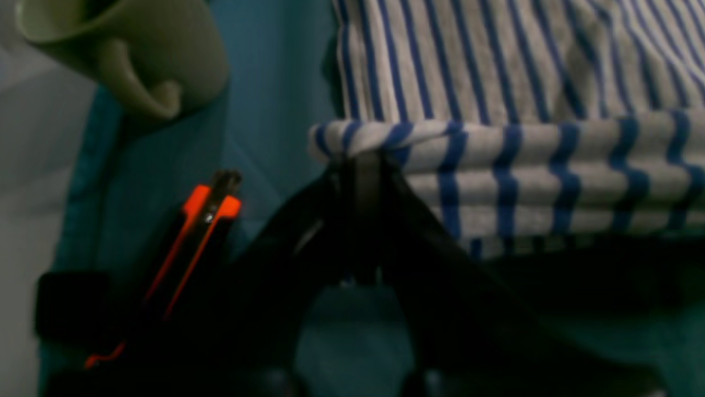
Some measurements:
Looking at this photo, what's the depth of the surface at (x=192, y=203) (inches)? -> 8.0 in
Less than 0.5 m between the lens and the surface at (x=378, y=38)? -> yes
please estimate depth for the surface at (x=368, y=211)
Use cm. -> 9.9 cm
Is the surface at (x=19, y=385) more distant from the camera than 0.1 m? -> yes
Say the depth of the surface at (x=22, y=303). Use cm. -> 22.5 cm
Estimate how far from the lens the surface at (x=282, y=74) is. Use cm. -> 23.5 cm
